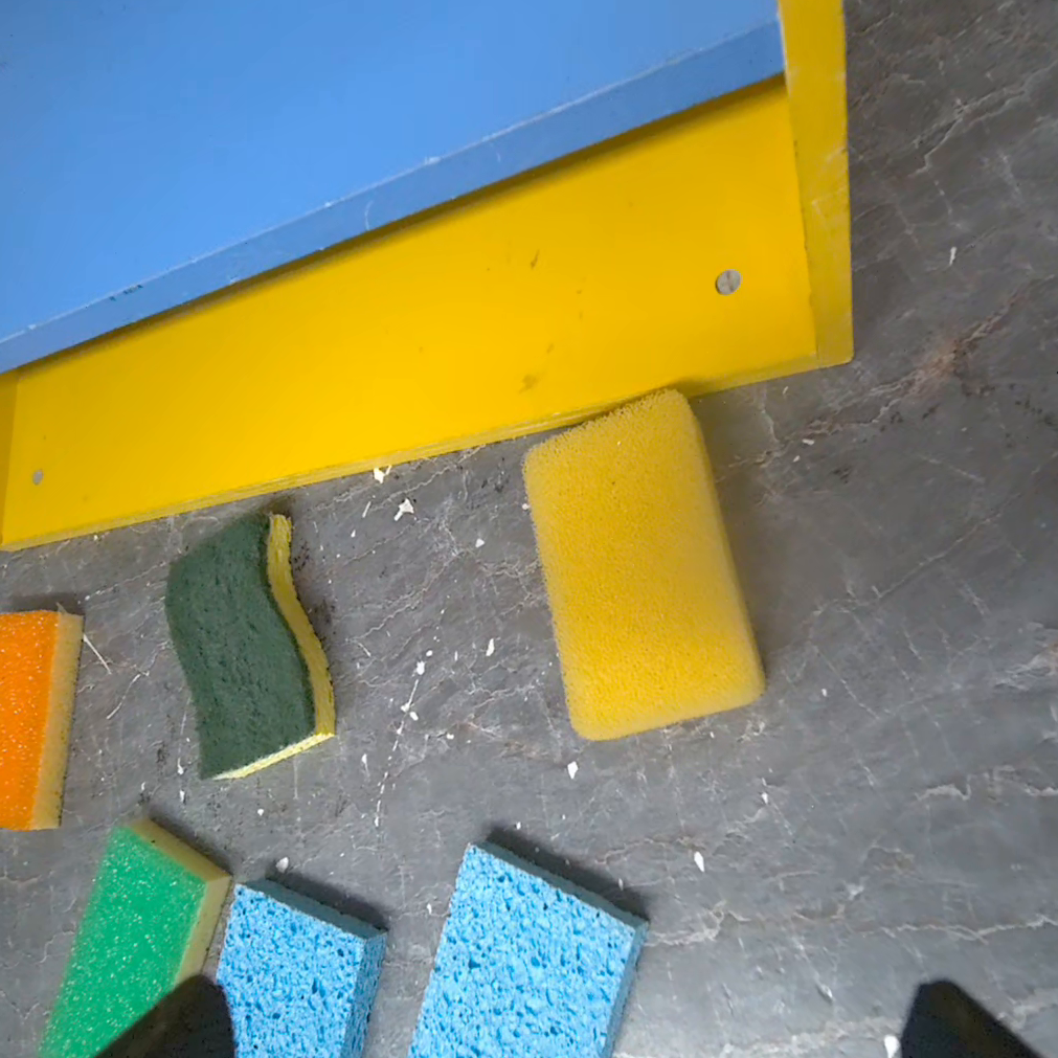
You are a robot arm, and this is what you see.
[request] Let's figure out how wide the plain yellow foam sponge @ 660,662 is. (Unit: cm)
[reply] roughly 7 centimetres
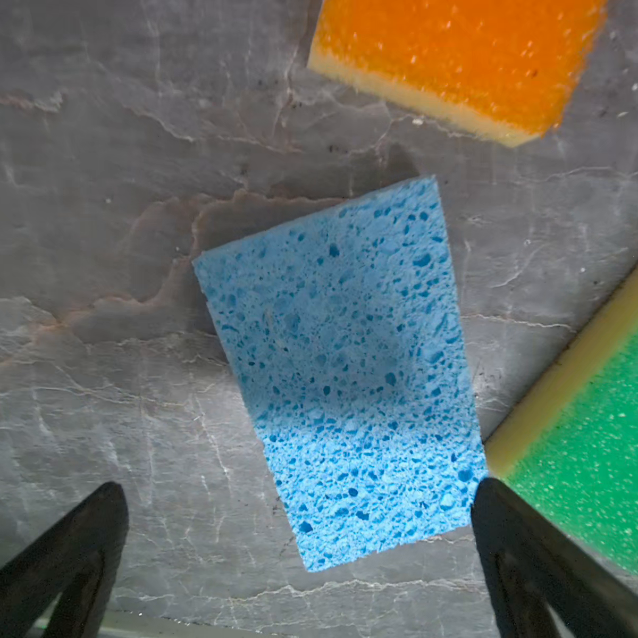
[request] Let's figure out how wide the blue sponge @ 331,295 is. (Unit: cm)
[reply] roughly 7 centimetres
